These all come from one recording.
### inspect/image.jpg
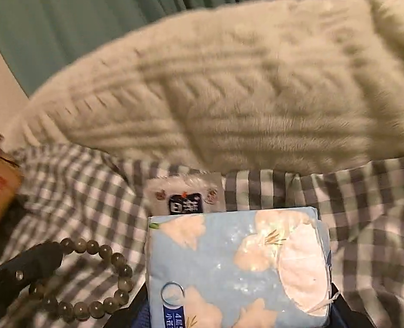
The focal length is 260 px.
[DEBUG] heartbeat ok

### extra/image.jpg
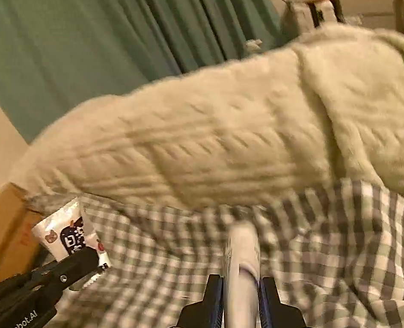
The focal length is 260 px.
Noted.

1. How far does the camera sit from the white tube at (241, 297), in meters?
About 0.10 m.
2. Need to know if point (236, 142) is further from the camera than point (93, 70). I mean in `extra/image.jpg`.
Nope.
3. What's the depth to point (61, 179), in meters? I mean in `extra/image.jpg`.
About 0.38 m.
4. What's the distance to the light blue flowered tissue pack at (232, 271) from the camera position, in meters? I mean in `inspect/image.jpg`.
About 0.09 m.
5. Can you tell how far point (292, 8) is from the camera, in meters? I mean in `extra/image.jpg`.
About 1.47 m.
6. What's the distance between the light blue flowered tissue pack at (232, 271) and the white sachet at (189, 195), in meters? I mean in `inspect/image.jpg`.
About 0.11 m.
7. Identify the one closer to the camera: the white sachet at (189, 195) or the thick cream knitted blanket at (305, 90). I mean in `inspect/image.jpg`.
The thick cream knitted blanket.
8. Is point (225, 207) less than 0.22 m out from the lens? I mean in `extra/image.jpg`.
Nope.
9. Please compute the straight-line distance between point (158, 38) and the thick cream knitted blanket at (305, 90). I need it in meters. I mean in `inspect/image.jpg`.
About 0.15 m.
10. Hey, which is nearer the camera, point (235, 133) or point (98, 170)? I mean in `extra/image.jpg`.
Point (235, 133).
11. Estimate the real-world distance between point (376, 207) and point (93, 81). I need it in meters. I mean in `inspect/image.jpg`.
About 0.29 m.
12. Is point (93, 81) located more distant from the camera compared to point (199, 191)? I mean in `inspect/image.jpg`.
Yep.
